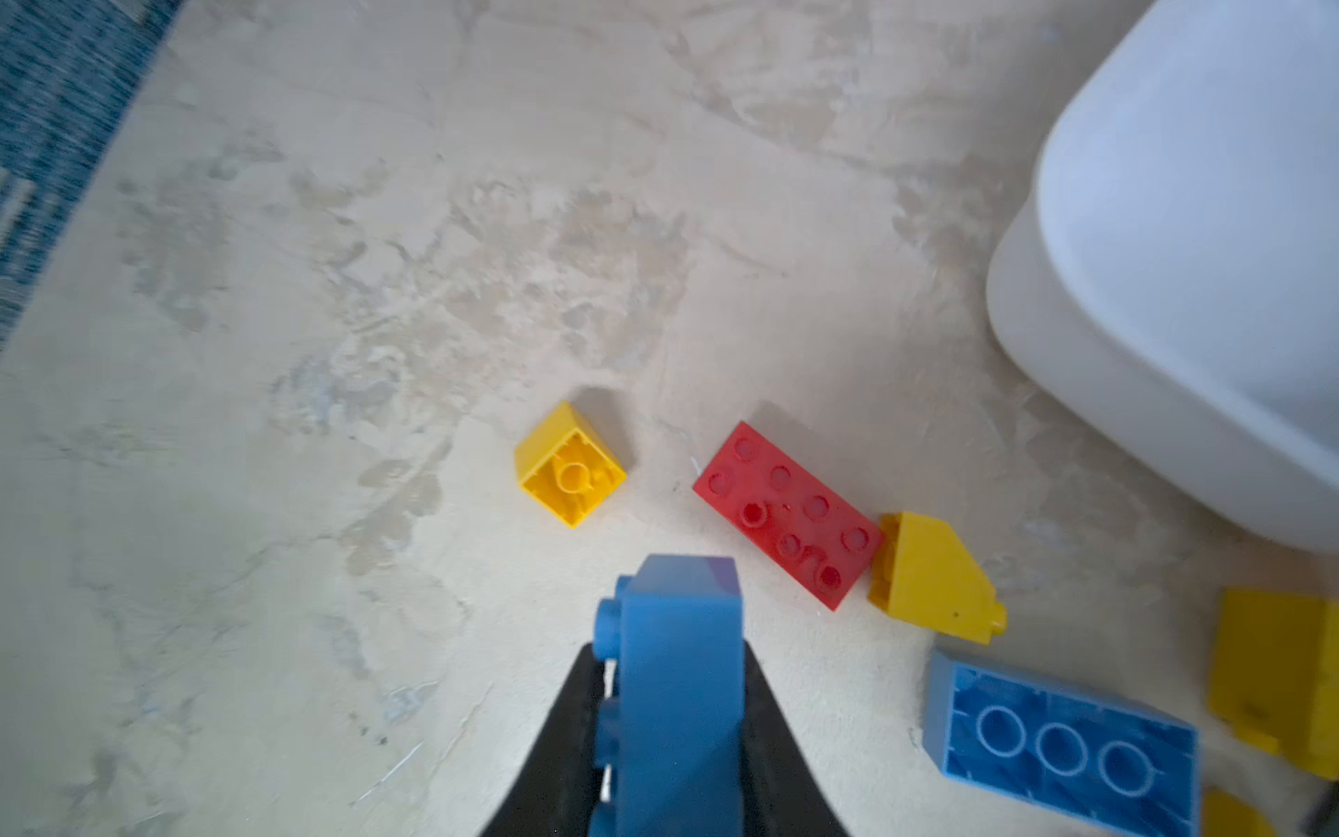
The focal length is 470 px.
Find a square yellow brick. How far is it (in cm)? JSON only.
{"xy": [569, 472], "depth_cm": 19.0}
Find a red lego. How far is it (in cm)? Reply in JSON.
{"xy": [802, 524], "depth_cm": 16.9}
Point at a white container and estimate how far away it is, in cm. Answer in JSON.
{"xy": [1164, 280], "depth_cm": 17.6}
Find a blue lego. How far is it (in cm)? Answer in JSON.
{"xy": [1090, 757], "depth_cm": 14.2}
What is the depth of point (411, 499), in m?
0.223
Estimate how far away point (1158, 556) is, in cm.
16.2
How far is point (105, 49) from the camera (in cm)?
36.1
